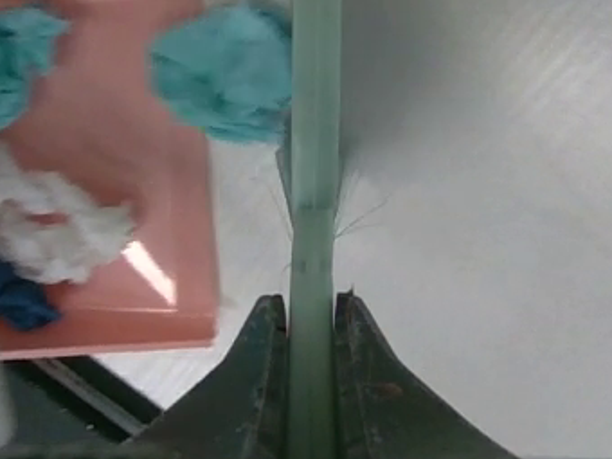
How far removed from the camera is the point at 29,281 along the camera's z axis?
0.314m

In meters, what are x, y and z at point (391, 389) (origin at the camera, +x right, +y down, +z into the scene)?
(0.010, 0.019, 0.094)

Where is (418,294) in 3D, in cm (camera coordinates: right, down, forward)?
(4.2, 2.4, 29.9)

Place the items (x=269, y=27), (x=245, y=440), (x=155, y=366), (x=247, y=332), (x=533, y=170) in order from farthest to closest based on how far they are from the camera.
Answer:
(x=155, y=366) > (x=533, y=170) > (x=269, y=27) > (x=247, y=332) > (x=245, y=440)

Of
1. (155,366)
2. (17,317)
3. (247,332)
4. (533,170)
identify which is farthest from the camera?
(155,366)

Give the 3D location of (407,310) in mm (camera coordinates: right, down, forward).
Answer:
(39, 31, 303)

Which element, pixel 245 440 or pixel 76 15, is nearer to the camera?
pixel 245 440

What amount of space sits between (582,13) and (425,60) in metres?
0.052

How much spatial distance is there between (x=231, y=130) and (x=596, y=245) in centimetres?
13.7

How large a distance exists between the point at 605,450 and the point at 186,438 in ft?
0.906

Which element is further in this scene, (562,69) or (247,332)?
(562,69)

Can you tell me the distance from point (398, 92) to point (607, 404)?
0.488 feet

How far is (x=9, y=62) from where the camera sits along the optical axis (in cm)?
27.2

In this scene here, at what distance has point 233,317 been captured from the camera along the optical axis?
12.57 inches

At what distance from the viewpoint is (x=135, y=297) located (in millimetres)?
324

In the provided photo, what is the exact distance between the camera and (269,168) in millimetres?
289

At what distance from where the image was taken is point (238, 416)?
0.280 ft

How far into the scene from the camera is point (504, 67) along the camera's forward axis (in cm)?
25.8

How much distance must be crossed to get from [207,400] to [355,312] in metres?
0.042

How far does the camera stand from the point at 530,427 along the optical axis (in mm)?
313

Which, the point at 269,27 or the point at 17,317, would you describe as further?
the point at 17,317

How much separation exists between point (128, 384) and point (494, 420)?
161 mm

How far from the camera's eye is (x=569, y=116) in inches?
10.24
